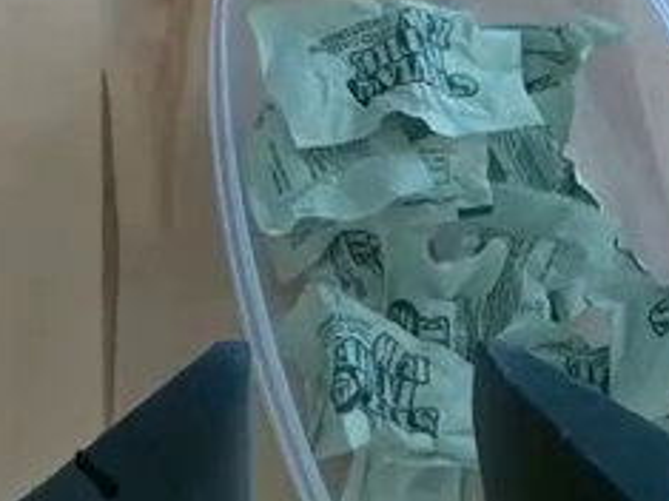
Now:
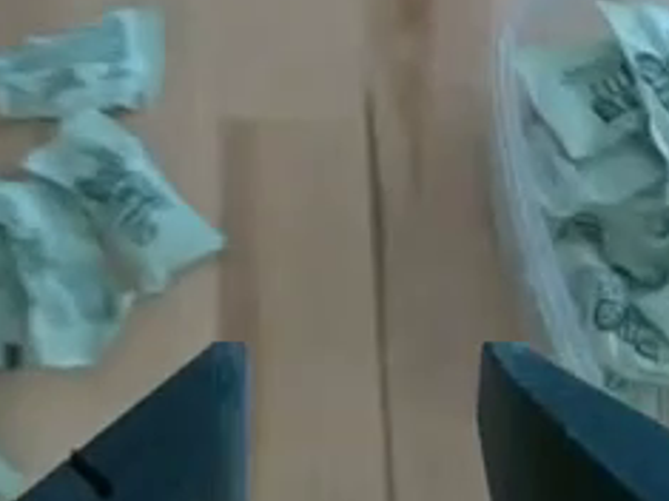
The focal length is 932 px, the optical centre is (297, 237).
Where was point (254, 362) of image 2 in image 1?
out of view
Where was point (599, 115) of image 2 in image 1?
[355, 95]
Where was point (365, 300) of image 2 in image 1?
[90, 358]
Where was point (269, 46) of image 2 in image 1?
out of view
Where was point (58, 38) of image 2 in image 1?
out of view
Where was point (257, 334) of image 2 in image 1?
out of view
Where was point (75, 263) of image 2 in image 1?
out of view
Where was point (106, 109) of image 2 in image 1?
out of view
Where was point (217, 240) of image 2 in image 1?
out of view
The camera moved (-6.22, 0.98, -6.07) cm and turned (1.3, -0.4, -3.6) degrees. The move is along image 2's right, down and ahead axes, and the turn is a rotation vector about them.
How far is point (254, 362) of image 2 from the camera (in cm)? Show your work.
In image 1: out of view, so can't triangulate
Depth ~ 24.6 cm
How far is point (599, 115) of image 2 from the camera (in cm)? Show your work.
In image 1: (355, 95)
Lens distortion: small
Corrected for the turn = (355, 95) rotated by (-1.3, 0.4, 3.6) degrees = (369, 121)
Shift in x = 369 - 599 = -230 px
Pixels from centre = 369 - 297 = 72 px
Depth = (focal length * move right - pixels from centre * move ahead) / shift = (932 * (-6.22) - 72 * (-6.07)) / (-230) = (-5797.04 - (-437.04)) / (-230) = -5360 / (-230) = 23.3 cm
